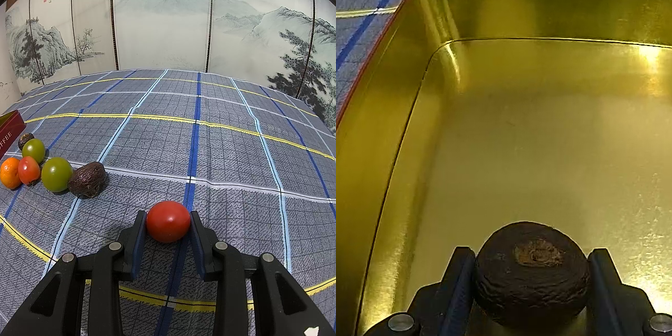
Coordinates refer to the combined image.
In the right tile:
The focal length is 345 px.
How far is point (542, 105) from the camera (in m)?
0.17
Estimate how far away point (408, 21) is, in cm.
14.9
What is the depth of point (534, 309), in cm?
9.8
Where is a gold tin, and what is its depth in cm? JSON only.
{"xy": [584, 11], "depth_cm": 16.6}
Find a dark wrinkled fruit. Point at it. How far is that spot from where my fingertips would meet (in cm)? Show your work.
Where the fingertips would meet: at (528, 256), depth ~ 13.1 cm
Dark wrinkled fruit: at (532, 271), depth ~ 10.2 cm
Forward = object depth - fingertip depth = 10.2 - 13.1 = -2.9 cm
Right of the fingertips ~ 0.2 cm
Down from the fingertips ~ -0.3 cm
Straight-line distance = sqrt(forward**2 + right**2 + down**2) = sqrt((-2.9)**2 + 0.2**2 + (-0.3)**2) = 2.9 cm
